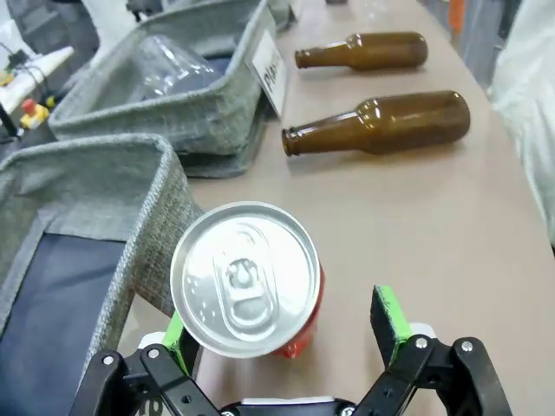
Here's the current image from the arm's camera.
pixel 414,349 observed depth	3.6 in.
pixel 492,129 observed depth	12.2 in.
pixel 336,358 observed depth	7.5 in.
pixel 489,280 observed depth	8.1 in.
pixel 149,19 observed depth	16.3 in.
